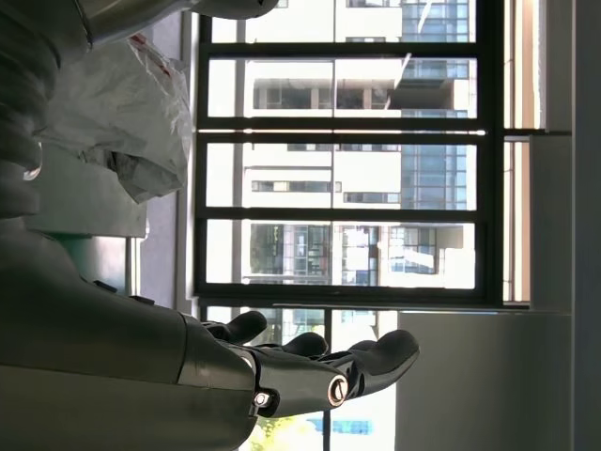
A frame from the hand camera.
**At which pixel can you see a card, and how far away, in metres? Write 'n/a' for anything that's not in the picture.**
n/a

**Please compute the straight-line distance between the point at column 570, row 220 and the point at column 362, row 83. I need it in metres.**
1.7 meters

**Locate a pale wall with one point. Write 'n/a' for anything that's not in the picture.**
column 487, row 377

